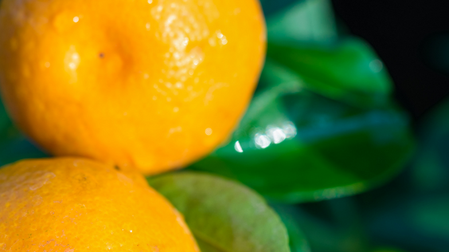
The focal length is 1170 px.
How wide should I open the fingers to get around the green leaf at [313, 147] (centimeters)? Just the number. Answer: 1.8
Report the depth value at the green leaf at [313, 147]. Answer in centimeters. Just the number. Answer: 19.8
